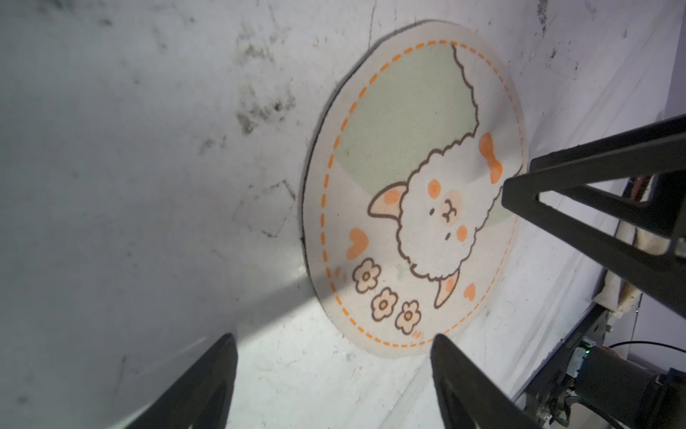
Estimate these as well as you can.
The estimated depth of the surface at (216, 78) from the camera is 8cm.
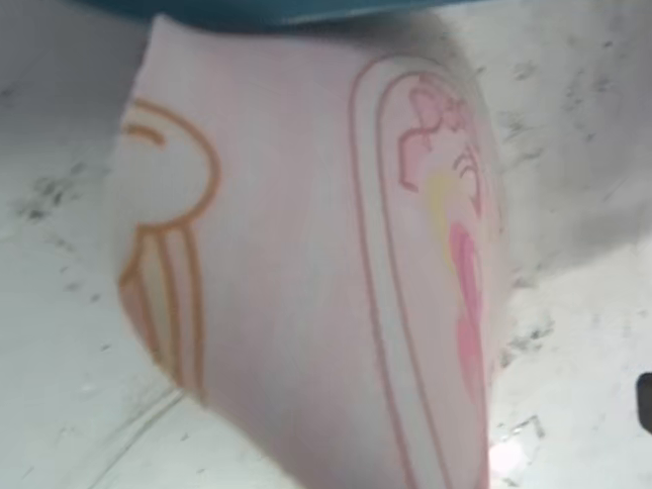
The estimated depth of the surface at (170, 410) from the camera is 19cm.
